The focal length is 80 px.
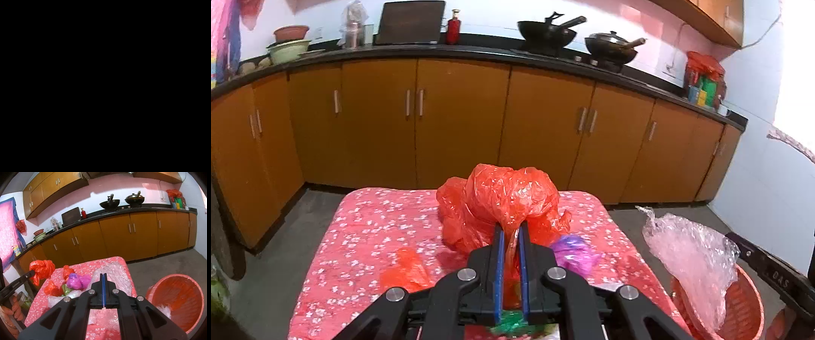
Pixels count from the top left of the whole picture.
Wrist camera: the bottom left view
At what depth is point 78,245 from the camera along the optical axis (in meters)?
1.06

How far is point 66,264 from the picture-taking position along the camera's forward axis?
1.26m

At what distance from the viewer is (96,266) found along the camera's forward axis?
452 millimetres

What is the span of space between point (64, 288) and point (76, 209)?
4.882 feet

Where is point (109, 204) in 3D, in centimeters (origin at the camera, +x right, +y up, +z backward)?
(8.0, 70.2, -90.2)

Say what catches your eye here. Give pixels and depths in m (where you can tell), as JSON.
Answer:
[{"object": "purple bag", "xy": [76, 283], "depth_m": 0.241}, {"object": "basket", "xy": [178, 301]}]

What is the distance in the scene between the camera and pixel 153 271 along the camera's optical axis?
892 millimetres

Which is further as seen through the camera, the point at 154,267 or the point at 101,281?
the point at 154,267

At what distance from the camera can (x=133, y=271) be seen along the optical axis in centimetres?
101.5

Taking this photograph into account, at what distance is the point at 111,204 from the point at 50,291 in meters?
1.12

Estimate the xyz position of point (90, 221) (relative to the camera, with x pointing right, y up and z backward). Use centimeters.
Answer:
(-15.2, 42.5, -88.6)

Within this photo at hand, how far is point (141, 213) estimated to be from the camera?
767 millimetres

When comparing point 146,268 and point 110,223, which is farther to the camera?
point 146,268

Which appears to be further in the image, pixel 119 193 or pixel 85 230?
pixel 119 193

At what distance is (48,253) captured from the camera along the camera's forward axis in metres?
1.20

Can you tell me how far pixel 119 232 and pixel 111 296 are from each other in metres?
0.93

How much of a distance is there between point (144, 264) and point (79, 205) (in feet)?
5.08

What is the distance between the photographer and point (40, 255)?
3.588 feet
